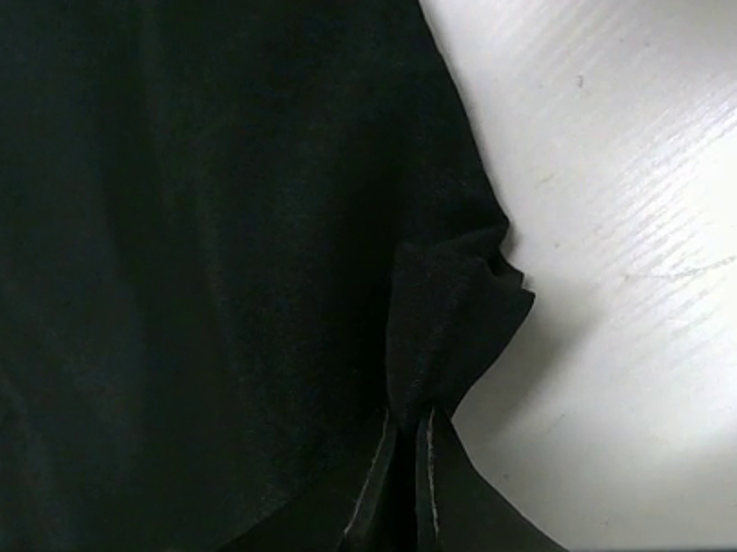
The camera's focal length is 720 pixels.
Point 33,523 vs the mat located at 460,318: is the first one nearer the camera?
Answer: No.
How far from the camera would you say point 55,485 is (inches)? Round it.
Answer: Close to 10 inches.
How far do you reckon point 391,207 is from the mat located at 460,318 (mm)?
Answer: Best guess: 50 millimetres.
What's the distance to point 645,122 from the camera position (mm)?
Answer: The camera is 162 millimetres from point 645,122.
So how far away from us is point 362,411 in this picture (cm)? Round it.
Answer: Roughly 19 centimetres from the viewpoint.
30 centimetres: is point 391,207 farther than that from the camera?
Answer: No.
